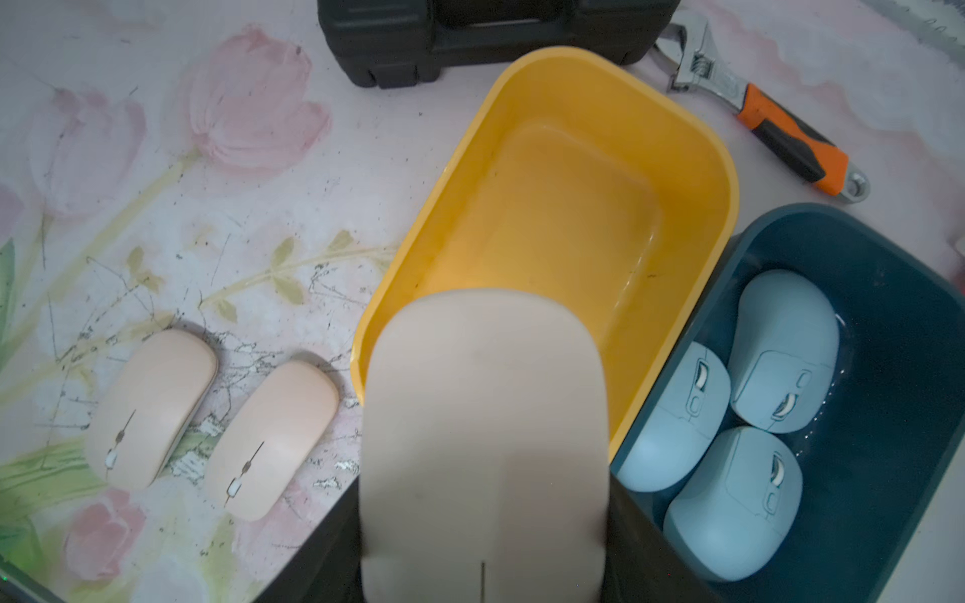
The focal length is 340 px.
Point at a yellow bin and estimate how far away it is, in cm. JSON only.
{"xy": [581, 206], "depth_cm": 26.2}
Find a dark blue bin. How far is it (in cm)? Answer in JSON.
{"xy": [876, 448], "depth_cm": 22.2}
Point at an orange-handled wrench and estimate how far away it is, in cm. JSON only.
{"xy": [809, 154], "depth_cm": 25.4}
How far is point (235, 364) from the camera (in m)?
0.26
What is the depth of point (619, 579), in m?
0.07
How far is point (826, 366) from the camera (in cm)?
22.9
